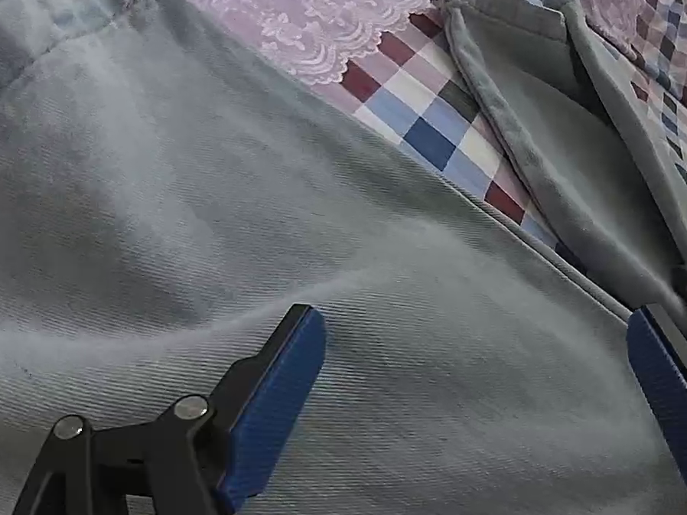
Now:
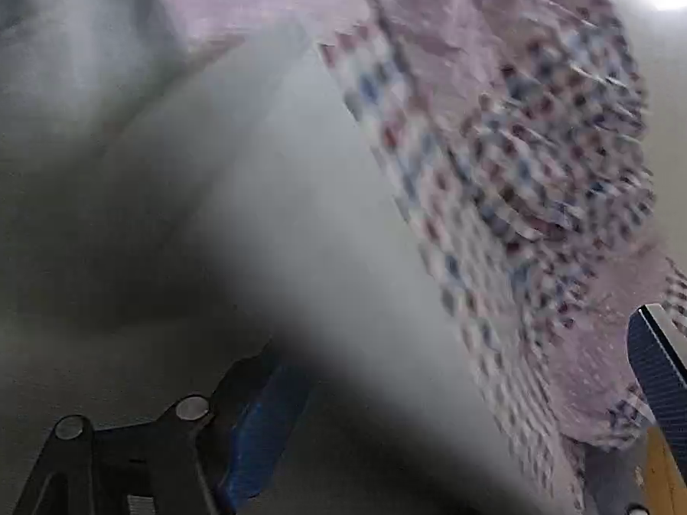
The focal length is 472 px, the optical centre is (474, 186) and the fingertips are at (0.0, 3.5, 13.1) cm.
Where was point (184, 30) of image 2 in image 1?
[254, 31]
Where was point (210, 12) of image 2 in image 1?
[285, 10]
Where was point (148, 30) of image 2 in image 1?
[189, 40]
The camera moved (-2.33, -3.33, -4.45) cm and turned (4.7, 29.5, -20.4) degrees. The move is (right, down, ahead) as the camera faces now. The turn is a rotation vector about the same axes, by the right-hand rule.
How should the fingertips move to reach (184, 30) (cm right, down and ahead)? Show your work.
Same point in image 1: (254, 31)
Lens distortion: too large to triangulate
Estimated depth: about 18.0 cm
Right of the camera: about -13.4 cm
Down from the camera: about -7.2 cm
From the fingertips = (right, down, depth) - fingertips = (-13.4, -7.2, 18.0) - (0.0, 3.5, 13.1) = (-13.4, -10.7, 4.9) cm
Is that point where the fingertips would close? no
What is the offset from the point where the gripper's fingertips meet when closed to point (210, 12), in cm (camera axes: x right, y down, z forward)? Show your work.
Same point in image 1: (285, 10)
Lens distortion: too large to triangulate
Estimated depth: about 20.6 cm
Right of the camera: about -13.7 cm
Down from the camera: about -9.1 cm
From the fingertips = (right, down, depth) - fingertips = (-13.7, -9.1, 20.6) - (0.0, 3.5, 13.1) = (-13.7, -12.6, 7.5) cm
Is that point where the fingertips would close? no
